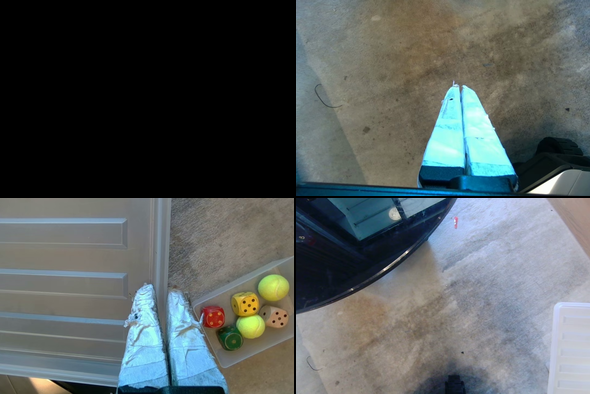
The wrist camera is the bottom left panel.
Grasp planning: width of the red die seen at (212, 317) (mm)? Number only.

51

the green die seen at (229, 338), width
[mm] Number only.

54

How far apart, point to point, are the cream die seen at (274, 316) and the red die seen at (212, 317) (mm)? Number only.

147

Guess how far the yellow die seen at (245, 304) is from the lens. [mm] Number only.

469

